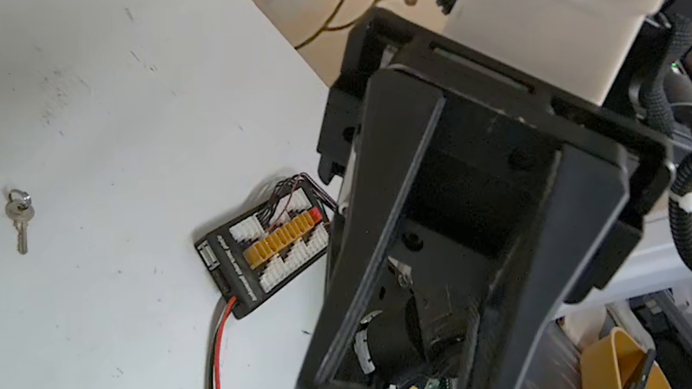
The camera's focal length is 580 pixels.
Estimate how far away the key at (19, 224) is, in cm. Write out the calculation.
Actual span ≈ 3.8 cm
Edge pixels: (19, 190), (19, 253)
Span in pixels = 253 - 190 = 63 px
Depth = focal length * actual span / span in pixels = 580 * 3.8 / 63 = 35.0 cm
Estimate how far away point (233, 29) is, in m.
0.624
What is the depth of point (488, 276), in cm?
18.0
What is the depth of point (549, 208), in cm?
14.1
